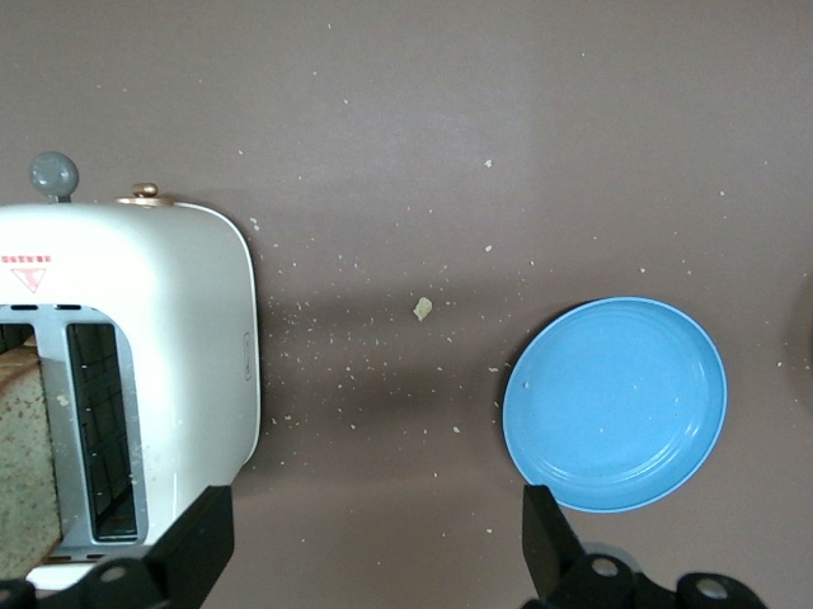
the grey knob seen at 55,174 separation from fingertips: 240 millimetres
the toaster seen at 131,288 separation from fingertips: 174 millimetres
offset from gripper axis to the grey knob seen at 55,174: 177 millimetres to the left, then 125 millimetres up
